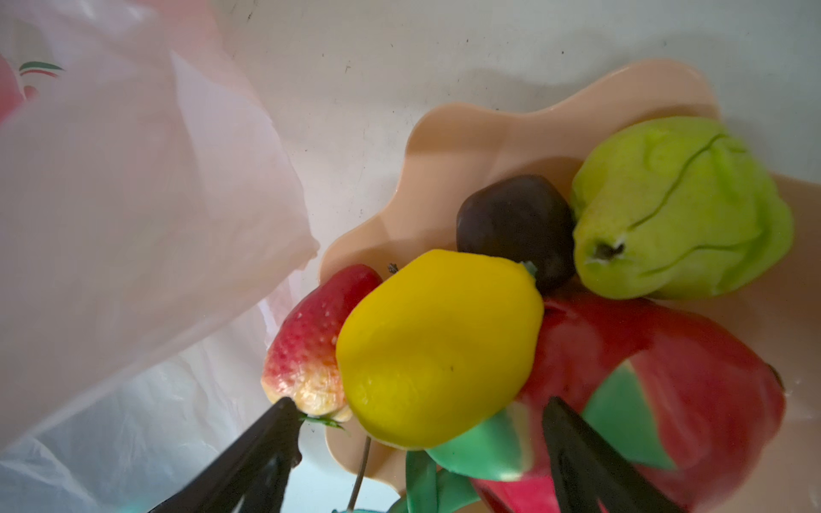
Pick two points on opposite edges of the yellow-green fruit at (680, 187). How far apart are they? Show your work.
True size ≈ 6.2 cm
Opposite edges: (677, 117), (686, 298)
Size in pixels = √((686 − 677)² + (298 − 117)²) = 181 px
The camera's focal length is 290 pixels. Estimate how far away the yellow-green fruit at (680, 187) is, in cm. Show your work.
Distance = focal length × true size / size in pixels = 290 × 6.2 / 181 = 9.9 cm
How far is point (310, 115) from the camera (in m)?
0.246
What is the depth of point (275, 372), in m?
0.134
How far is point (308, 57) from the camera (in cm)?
24.7
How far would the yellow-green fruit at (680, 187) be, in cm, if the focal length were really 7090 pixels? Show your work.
Distance = focal length × true size / size in pixels = 7090 × 6.2 / 181 = 242.9 cm
